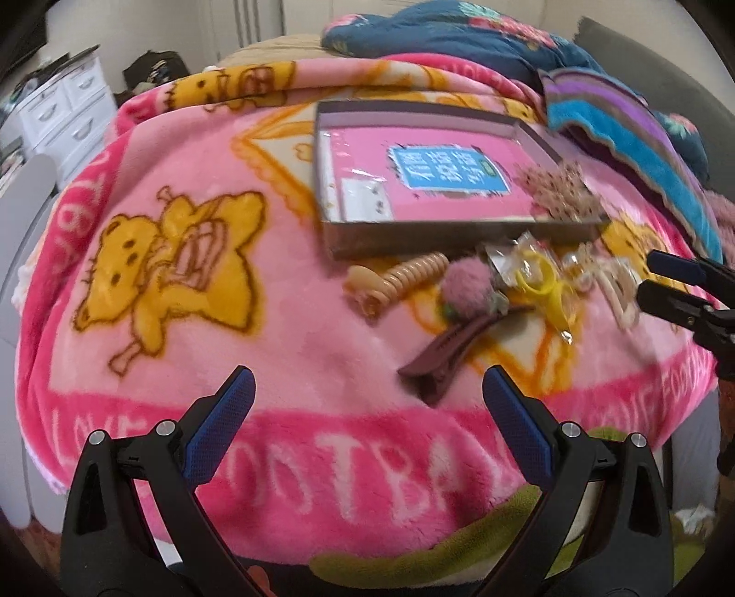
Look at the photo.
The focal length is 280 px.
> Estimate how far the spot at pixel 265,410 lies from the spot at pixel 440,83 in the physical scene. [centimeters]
about 54.8 centimeters
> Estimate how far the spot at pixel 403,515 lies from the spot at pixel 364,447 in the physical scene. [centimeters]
about 4.4 centimeters
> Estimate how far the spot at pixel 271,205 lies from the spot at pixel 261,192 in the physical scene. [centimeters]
about 2.4 centimeters
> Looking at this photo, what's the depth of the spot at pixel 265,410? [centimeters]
about 13.7 centimeters
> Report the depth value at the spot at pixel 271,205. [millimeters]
about 241 millimeters
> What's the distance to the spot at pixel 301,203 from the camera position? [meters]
about 0.245 meters
